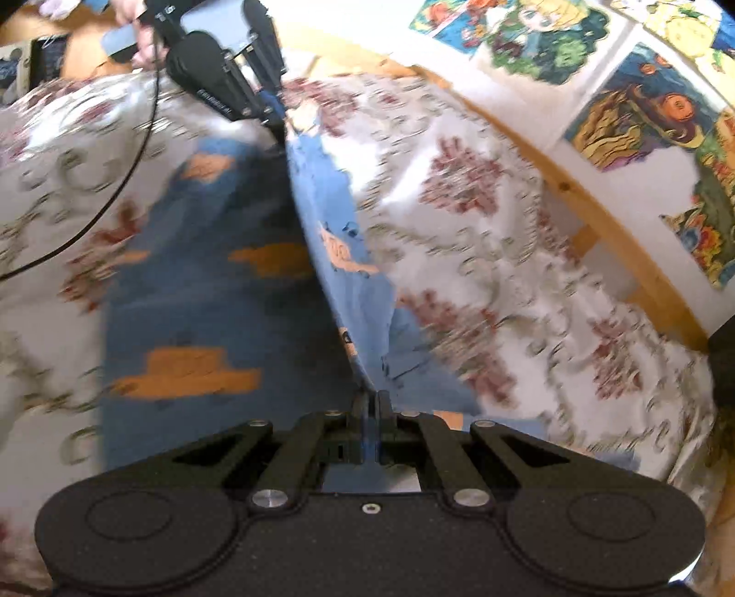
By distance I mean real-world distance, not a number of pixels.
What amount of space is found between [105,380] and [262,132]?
1.023 ft

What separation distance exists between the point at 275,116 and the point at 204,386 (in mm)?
214

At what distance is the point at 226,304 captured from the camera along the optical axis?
0.246m

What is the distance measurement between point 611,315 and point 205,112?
0.646 m

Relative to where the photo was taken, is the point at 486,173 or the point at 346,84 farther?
the point at 486,173

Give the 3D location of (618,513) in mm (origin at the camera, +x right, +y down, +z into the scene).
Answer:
(45, 35, 43)

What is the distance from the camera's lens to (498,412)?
12.28 inches

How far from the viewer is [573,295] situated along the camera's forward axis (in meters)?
0.458

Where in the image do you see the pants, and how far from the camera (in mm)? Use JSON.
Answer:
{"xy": [206, 285], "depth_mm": 247}

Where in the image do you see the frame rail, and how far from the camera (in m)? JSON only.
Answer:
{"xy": [611, 220], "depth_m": 0.586}

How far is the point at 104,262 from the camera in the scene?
20.3 cm

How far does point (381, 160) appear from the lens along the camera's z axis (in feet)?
1.516

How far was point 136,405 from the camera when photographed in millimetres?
164

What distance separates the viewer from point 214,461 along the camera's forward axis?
0.068 metres

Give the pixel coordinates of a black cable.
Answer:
(115, 194)

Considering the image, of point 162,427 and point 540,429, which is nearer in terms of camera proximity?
point 162,427

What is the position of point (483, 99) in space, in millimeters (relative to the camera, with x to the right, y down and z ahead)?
(280, -545, 702)

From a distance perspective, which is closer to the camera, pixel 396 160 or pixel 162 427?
pixel 162 427

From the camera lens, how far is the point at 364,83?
1.644 feet

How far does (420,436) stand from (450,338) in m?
0.277

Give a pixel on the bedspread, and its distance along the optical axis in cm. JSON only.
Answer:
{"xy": [505, 256], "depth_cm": 47.1}
